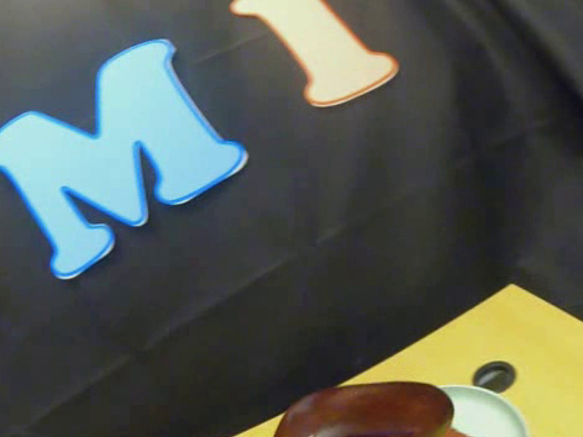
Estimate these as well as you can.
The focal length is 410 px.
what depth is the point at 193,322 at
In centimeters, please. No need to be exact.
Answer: Its depth is about 58 centimeters.
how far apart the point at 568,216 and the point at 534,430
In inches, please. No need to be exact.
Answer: 18 inches or so.
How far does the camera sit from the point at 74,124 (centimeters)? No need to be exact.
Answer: Looks like 53 centimeters.
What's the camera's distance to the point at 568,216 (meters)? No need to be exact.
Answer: I'd estimate 0.59 meters.
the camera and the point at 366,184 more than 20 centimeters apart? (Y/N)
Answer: Y
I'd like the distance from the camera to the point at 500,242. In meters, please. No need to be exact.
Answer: 0.63 meters.
